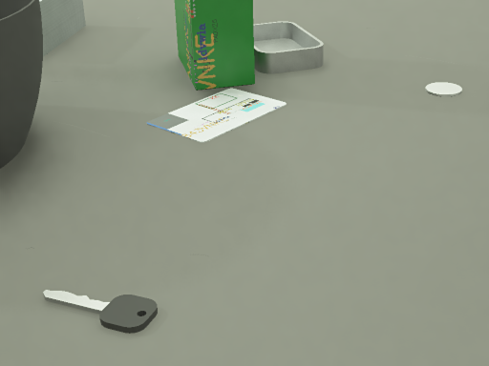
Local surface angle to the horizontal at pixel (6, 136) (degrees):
69
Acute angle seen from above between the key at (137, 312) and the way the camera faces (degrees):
66
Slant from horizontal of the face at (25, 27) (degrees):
89
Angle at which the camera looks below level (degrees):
27
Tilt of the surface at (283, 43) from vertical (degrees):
90
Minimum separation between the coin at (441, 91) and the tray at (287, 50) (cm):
9.1
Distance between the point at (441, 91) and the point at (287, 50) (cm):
12.3
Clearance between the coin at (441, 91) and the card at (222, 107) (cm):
10.3
